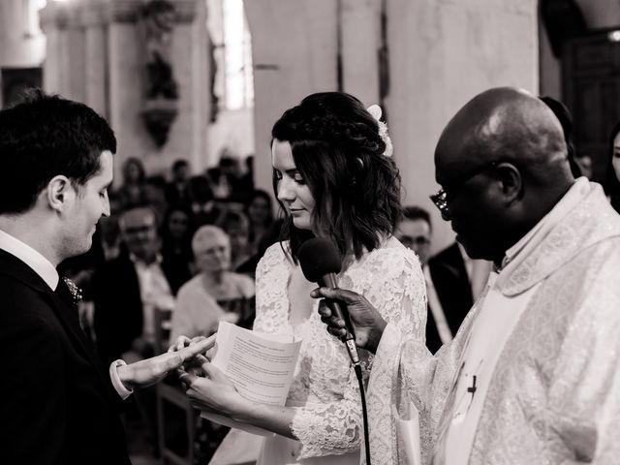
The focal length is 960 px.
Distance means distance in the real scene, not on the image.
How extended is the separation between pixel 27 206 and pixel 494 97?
3.17 feet

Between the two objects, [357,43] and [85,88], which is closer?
[357,43]

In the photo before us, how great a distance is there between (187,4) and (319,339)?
42.4 feet

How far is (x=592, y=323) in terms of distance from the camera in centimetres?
153

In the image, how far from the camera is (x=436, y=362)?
2227 mm

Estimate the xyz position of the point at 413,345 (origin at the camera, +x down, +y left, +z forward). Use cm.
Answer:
(28, -26, 238)

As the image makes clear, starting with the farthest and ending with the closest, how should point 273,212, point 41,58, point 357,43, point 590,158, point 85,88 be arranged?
1. point 41,58
2. point 85,88
3. point 590,158
4. point 273,212
5. point 357,43

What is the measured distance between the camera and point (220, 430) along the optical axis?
4.74 m

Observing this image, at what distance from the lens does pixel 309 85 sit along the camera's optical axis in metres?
5.85

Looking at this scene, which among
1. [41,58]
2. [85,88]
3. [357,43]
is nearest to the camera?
[357,43]

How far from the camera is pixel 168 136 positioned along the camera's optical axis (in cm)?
1513

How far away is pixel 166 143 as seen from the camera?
15117 millimetres

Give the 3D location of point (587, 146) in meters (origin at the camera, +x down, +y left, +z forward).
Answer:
(-1.02, -3.30, 11.37)

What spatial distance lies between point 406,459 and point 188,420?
3324 millimetres

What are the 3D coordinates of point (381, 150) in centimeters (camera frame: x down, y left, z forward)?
(-25, -21, 287)

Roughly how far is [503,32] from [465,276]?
52.5 inches

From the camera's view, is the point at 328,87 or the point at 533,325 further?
the point at 328,87

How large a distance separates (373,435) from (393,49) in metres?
3.28

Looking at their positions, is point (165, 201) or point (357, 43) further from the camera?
point (165, 201)

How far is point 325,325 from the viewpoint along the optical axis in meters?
2.77

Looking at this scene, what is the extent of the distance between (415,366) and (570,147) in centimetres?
118

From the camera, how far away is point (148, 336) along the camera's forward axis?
664 cm

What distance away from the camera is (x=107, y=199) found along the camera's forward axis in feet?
7.05
